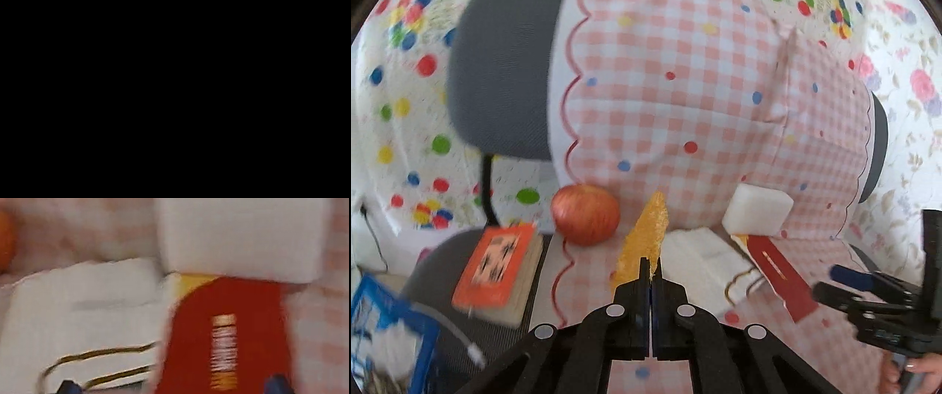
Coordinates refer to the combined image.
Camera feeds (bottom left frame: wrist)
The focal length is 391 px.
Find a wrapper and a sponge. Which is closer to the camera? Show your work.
Wrapper: pixel (224, 391), depth ≈ 19.0 cm
Sponge: pixel (242, 223), depth ≈ 23.0 cm
Depths: 19.0 < 23.0
Closer: wrapper
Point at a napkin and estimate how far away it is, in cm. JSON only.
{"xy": [71, 327], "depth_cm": 24.7}
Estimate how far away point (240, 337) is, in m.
0.216
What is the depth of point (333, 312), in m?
0.234
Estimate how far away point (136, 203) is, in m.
0.262
